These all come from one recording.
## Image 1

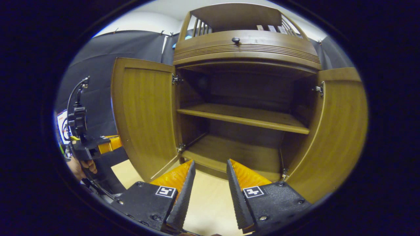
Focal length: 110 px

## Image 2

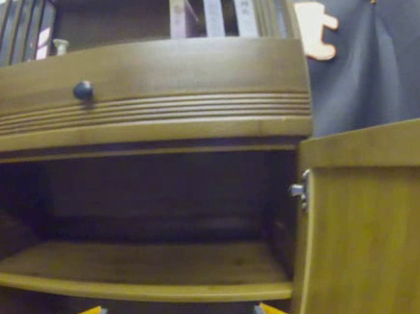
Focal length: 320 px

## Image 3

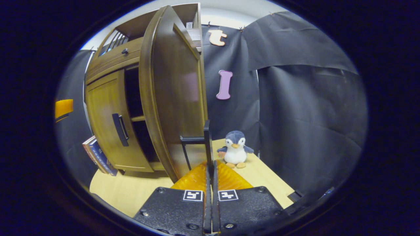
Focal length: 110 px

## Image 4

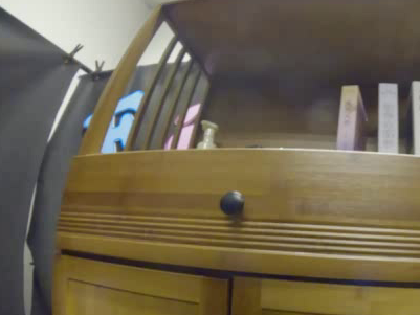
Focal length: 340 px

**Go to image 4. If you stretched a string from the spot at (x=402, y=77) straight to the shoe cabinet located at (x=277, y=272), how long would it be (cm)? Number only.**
68.8

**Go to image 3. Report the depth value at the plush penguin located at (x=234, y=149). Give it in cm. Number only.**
50.3

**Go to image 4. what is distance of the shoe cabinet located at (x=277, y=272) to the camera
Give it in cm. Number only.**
30.2

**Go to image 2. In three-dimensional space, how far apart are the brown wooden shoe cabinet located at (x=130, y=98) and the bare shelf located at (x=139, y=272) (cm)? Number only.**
29.0

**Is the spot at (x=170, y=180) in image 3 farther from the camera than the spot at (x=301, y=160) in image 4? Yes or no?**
Yes

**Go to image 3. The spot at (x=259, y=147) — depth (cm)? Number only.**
105.0

